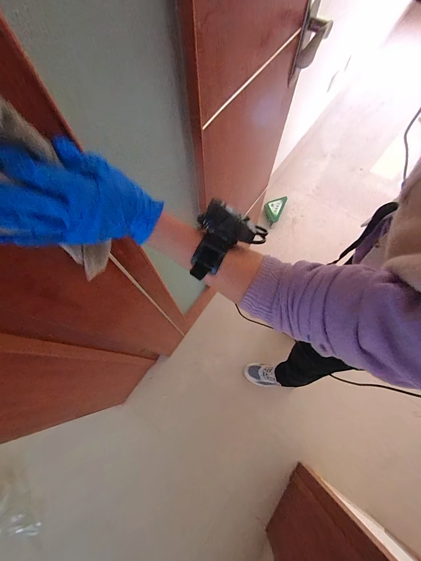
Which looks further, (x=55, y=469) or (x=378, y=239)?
(x=55, y=469)

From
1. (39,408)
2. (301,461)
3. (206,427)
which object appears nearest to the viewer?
(39,408)

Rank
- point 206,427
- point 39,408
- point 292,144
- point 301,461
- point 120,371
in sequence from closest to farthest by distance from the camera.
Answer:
point 39,408, point 120,371, point 301,461, point 206,427, point 292,144

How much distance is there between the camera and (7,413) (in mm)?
469

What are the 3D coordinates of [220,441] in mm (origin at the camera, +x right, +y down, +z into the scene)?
(54, 866, 1299)

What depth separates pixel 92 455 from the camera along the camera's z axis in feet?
4.384

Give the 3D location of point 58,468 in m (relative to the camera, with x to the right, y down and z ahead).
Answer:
(-0.789, 0.976, 1.255)

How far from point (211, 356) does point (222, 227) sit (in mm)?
1241

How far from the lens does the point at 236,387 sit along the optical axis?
1411mm

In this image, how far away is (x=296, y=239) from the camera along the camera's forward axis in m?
1.569

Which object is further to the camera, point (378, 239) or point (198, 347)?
point (198, 347)

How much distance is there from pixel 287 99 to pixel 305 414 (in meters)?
1.428

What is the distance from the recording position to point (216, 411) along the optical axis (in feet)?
4.484

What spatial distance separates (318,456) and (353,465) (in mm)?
154

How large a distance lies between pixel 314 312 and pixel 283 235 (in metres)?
1.411

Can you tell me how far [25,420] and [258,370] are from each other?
3.090ft

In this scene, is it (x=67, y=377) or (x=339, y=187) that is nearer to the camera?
(x=67, y=377)

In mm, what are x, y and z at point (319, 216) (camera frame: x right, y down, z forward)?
(718, -421, 1588)

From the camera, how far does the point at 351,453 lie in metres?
1.173

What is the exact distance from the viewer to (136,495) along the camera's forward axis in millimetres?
1256

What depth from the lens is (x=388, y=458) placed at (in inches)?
44.75

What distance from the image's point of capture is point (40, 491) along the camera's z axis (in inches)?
46.43

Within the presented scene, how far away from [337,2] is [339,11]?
6.7cm
